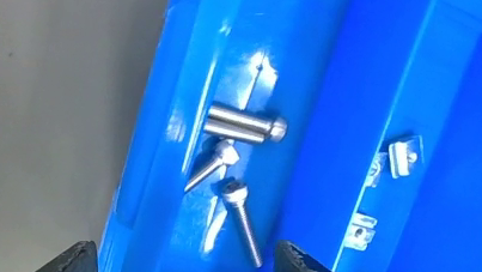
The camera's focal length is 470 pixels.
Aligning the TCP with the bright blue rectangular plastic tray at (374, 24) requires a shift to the right.
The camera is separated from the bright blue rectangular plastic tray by twenty centimetres.
